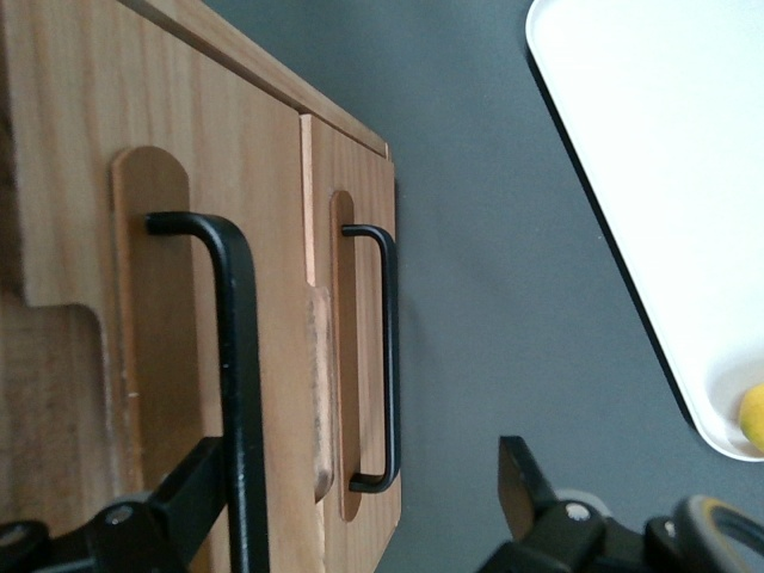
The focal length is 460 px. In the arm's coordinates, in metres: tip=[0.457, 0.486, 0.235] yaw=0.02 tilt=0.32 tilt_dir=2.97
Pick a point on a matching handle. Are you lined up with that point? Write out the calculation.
Matching handle: pixel (389, 358)
Spot straight below the gripper: (469, 327)
Offset right in the picture ≈ -0.028 m
Offset up in the picture ≈ 0.002 m
Picture right, in the arm's axes = (cos(yaw), sin(yaw)) = (cos(0.02), sin(0.02)) = (1.000, 0.020)
Picture up, in the arm's axes = (-sin(yaw), cos(yaw)) = (-0.020, 1.000)
Move = offset right × picture right + offset up × picture up = -0.028 × (1.000, 0.020) + 0.002 × (-0.020, 1.000) = (-0.028, 0.001) m
Target = tip + move = (0.457, 0.486) + (-0.028, 0.001) = (0.429, 0.487) m
Distance to move = √((-0.028)² + 0.001²) = 0.028 m
Lined up (within 0.02 m)? 0.028 ≥ 0.02, so no
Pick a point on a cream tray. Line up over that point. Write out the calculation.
Cream tray: pixel (645, 143)
Spot straight below the gripper: (469, 327)
Offset right in the picture ≈ 0.134 m
Offset up in the picture ≈ 0.142 m
Picture right, in the arm's axes = (cos(yaw), sin(yaw)) = (cos(0.02), sin(0.02)) = (1.000, 0.020)
Picture up, in the arm's axes = (-sin(yaw), cos(yaw)) = (-0.020, 1.000)
Move = offset right × picture right + offset up × picture up = 0.134 × (1.000, 0.020) + 0.142 × (-0.020, 1.000) = (0.131, 0.145) m
Target = tip + move = (0.457, 0.486) + (0.131, 0.145) = (0.588, 0.631) m
Distance to move = √(0.131² + 0.145²) = 0.195 m
Lined up before moving (within 0.02 m)? 0.195 ≥ 0.02, so no
